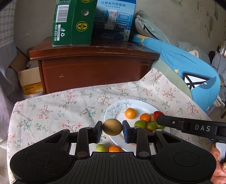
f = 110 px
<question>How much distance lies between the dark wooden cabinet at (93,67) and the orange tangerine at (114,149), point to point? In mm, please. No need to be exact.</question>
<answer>255</answer>
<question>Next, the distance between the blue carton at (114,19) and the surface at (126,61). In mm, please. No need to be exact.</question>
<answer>271</answer>
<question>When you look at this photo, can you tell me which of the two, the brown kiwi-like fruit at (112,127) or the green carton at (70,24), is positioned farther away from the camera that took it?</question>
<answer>green carton</answer>
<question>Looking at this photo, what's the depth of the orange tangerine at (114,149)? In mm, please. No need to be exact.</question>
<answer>206</answer>
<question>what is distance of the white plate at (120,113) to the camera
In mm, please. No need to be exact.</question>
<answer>315</answer>
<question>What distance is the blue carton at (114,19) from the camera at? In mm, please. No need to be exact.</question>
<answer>432</answer>
